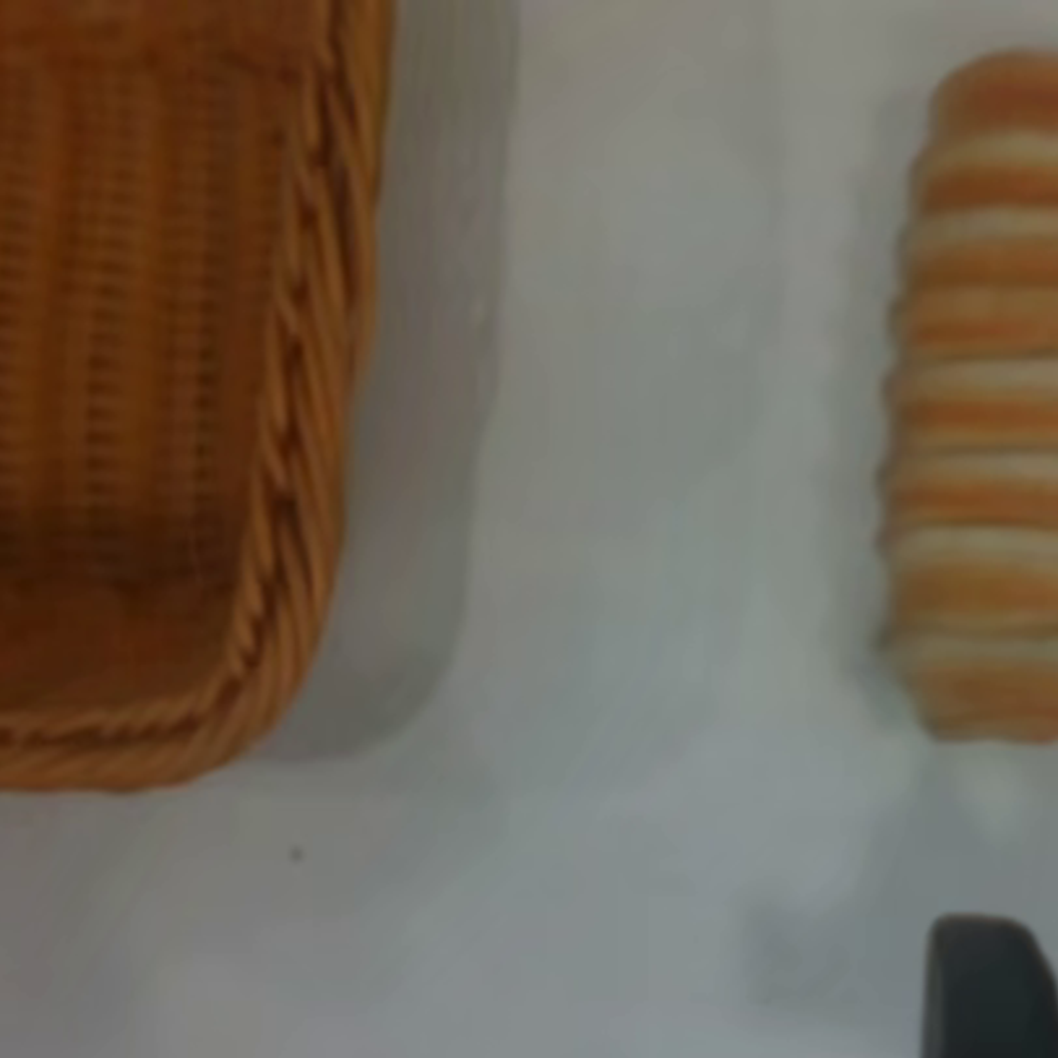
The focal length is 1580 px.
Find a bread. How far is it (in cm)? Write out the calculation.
Position in the image: (1038, 392)
Endpoints: (1020, 738), (1057, 59)
Size in the image = √((1057 - 1020)² + (738 - 59)²) = 680 px
Actual size ≈ 13.8 cm
Depth = focal length × actual size / size in the image = 1580 × 13.8 / 680 = 32.1 cm
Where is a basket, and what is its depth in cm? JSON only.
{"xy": [118, 194], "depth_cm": 36.9}
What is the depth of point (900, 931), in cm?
35.2
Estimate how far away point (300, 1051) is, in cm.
36.1
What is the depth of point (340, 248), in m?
0.286
